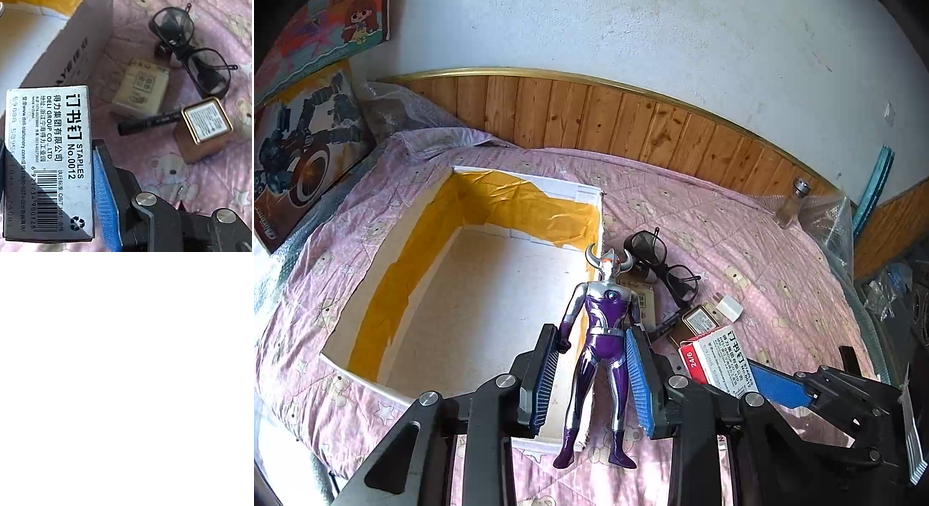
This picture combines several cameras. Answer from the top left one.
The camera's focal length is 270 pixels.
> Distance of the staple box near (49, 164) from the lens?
0.110 metres
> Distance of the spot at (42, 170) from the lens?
0.109 metres
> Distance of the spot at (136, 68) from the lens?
0.334 metres
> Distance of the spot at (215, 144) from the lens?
0.282 metres
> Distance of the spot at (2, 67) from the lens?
0.358 metres
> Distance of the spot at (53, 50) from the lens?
0.225 metres
